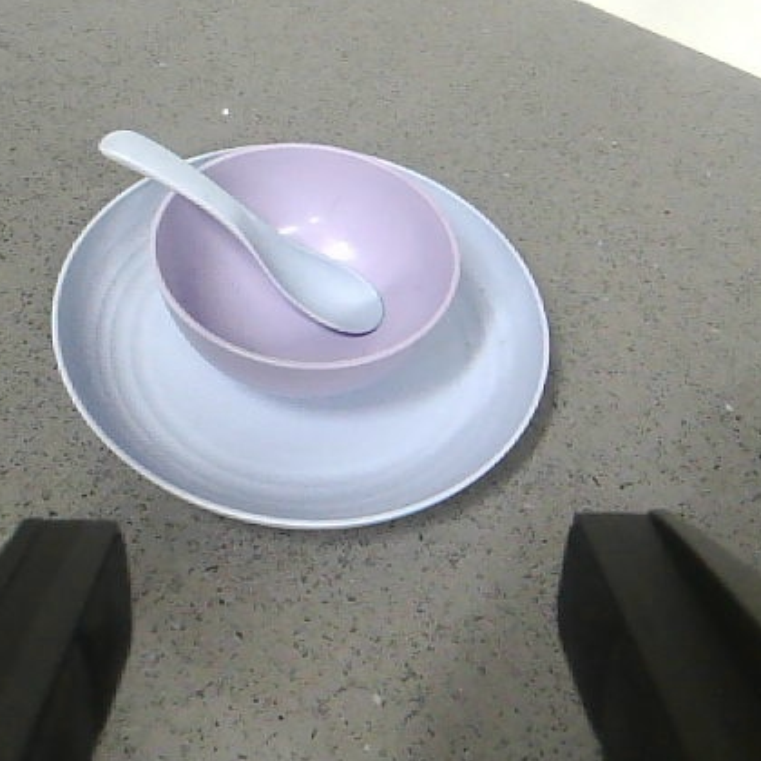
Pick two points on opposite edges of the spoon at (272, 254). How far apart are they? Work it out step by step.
Real size ≈ 14.9 cm
Endpoints: (101, 140), (377, 324)
Size in pixels = sqrt((377 - 101)^2 + (324 - 140)^2) = 332 px
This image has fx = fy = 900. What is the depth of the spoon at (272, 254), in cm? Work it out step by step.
Distance = focal length * real size / size in pixels = 900 * 14.9 / 332 = 40.4 cm
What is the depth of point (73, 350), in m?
0.40
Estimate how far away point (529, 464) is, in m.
0.40
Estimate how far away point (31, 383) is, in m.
0.40
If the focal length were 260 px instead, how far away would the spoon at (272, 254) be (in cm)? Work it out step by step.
Distance = focal length * real size / size in pixels = 260 * 14.9 / 332 = 11.7 cm
